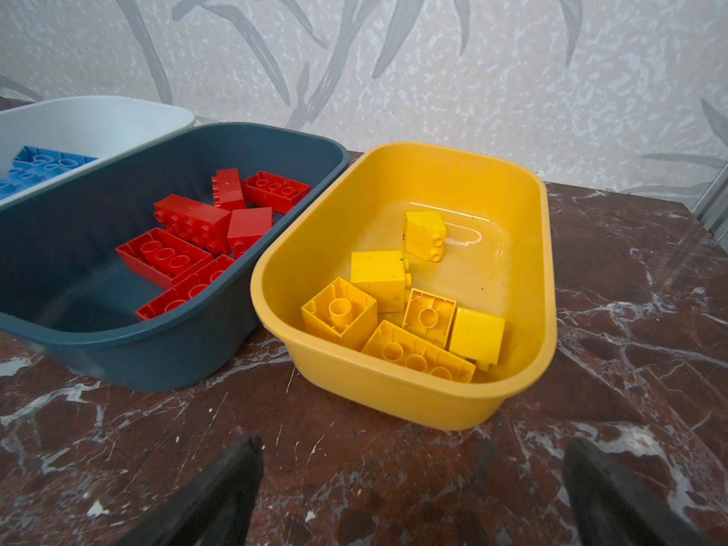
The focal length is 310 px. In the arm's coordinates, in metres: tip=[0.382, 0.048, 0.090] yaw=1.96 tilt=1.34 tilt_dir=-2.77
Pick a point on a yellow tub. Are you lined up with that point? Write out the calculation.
Yellow tub: at (493, 271)
Going straight down, the gripper lands at: (397, 527)
Offset right in the picture: about 0.081 m
Offset up in the picture: about 0.176 m
Picture right, in the arm's axes = (cos(yaw), sin(yaw)) = (cos(1.96), sin(1.96)) = (-0.379, 0.925)
Picture up, in the arm's axes = (-sin(yaw), cos(yaw)) = (-0.925, -0.379)
Move = offset right * picture right + offset up * picture up = 0.081 * (-0.379, 0.925) + 0.176 * (-0.925, -0.379) = (-0.193, 0.008) m
Target = tip + move = (0.382, 0.048) + (-0.193, 0.008) = (0.189, 0.056) m
Distance to move = sqrt((-0.193)^2 + 0.008^2) = 0.193 m
Lined up (within 0.02 m)? 0.193 >= 0.02, so no
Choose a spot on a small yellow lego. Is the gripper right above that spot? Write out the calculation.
Small yellow lego: at (424, 224)
Going straight down, the gripper lands at: (397, 527)
Offset right in the picture: about 0.013 m
Offset up in the picture: about 0.187 m
Picture right, in the arm's axes = (cos(yaw), sin(yaw)) = (cos(1.96), sin(1.96)) = (-0.379, 0.925)
Picture up, in the arm's axes = (-sin(yaw), cos(yaw)) = (-0.925, -0.379)
Move = offset right * picture right + offset up * picture up = 0.013 * (-0.379, 0.925) + 0.187 * (-0.925, -0.379) = (-0.178, -0.059) m
Target = tip + move = (0.382, 0.048) + (-0.178, -0.059) = (0.204, -0.011) m
Distance to move = sqrt((-0.178)^2 + (-0.059)^2) = 0.188 m
Lined up (within 0.02 m)? 0.188 >= 0.02, so no
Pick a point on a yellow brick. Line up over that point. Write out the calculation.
Yellow brick: at (339, 313)
Going straight down, the gripper lands at: (397, 527)
Offset right in the picture: about -0.042 m
Offset up in the picture: about 0.091 m
Picture right, in the arm's axes = (cos(yaw), sin(yaw)) = (cos(1.96), sin(1.96)) = (-0.379, 0.925)
Picture up, in the arm's axes = (-sin(yaw), cos(yaw)) = (-0.925, -0.379)
Move = offset right * picture right + offset up * picture up = -0.042 * (-0.379, 0.925) + 0.091 * (-0.925, -0.379) = (-0.068, -0.073) m
Target = tip + move = (0.382, 0.048) + (-0.068, -0.073) = (0.314, -0.025) m
Distance to move = sqrt((-0.068)^2 + (-0.073)^2) = 0.100 m
Lined up already (within 0.02 m)? 0.100 >= 0.02, so no
